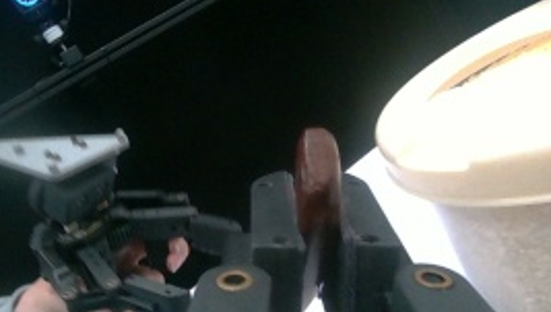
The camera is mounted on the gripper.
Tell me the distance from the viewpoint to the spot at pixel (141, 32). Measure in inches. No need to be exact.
44 inches.
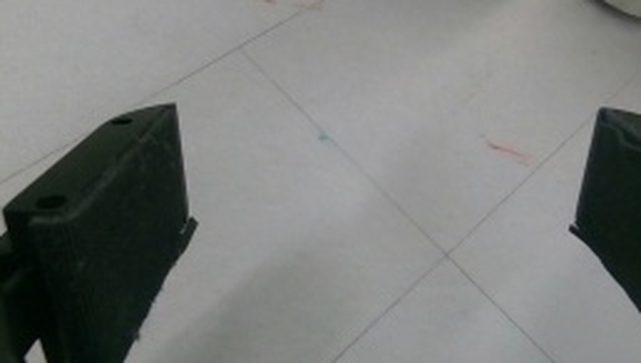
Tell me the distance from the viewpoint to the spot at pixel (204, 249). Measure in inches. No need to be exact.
6 inches.
